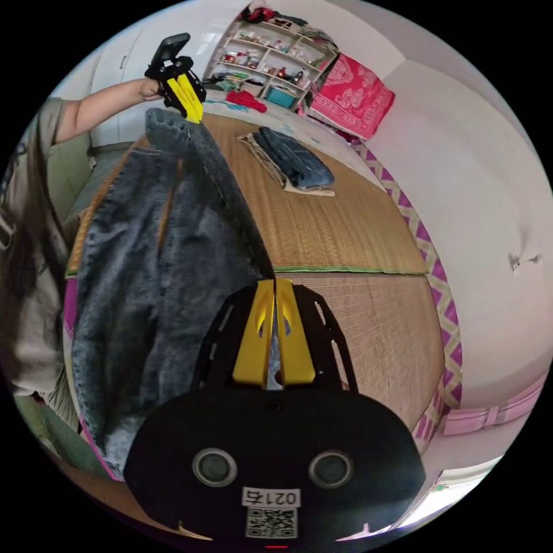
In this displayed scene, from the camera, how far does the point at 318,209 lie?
1.875ft

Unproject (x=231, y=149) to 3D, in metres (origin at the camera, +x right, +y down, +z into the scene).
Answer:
(-0.186, -0.517, 0.507)

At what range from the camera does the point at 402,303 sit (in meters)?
0.668

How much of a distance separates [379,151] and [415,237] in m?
1.166

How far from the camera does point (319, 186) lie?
0.591 m

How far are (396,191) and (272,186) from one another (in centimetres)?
163.3

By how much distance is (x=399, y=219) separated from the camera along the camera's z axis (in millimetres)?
1169

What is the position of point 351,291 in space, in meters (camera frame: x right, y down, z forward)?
(0.235, 0.033, 0.499)

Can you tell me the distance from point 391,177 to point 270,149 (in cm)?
164.2

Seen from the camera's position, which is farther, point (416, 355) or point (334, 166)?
point (334, 166)

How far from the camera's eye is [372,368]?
1.444 ft

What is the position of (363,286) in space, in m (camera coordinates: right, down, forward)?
(0.306, 0.020, 0.542)

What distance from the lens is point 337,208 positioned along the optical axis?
2.121 feet

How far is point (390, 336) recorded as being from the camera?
0.542 m

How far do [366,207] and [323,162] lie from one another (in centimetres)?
38.5

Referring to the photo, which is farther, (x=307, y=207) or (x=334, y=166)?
(x=334, y=166)

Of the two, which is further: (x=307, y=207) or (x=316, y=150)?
(x=316, y=150)

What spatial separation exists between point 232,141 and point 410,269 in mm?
1232

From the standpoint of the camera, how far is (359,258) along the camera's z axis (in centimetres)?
58.4

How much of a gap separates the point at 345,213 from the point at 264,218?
16.68 inches

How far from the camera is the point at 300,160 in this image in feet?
1.763
